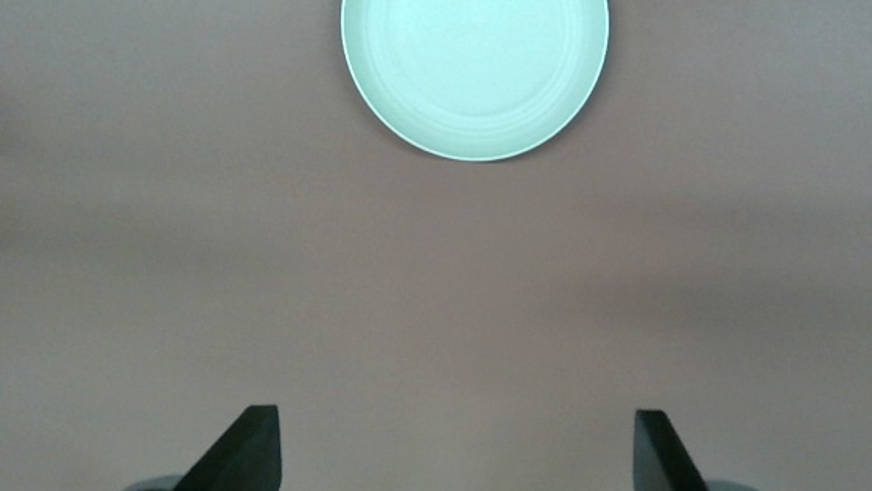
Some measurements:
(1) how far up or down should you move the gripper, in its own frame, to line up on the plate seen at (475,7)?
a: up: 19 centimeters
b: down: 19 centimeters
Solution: a
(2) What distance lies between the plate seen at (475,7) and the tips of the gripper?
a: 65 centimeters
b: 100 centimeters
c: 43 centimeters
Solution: c
